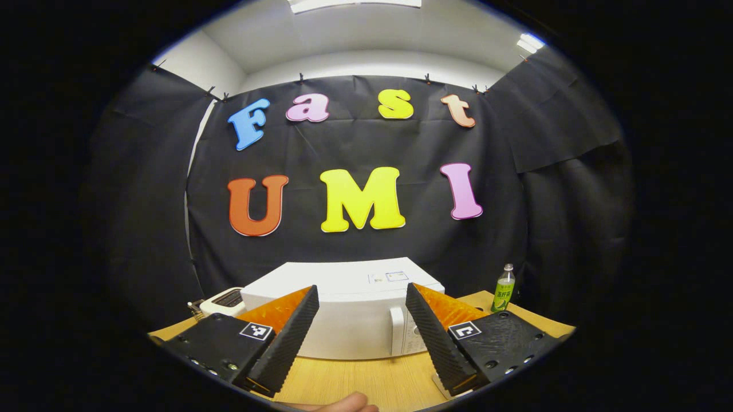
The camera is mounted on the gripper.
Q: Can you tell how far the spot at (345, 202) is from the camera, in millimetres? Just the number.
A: 718
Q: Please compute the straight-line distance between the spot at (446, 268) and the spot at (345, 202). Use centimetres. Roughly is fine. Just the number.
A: 51
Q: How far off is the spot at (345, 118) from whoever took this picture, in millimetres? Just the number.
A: 766
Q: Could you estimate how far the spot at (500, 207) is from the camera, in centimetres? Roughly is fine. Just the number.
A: 70
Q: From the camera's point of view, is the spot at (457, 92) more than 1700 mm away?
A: No
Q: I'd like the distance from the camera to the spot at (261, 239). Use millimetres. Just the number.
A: 651
